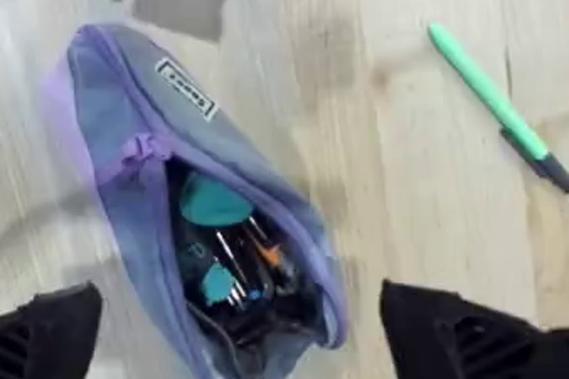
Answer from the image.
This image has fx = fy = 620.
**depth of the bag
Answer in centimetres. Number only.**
34.2

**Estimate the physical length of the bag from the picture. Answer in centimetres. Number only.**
21.2

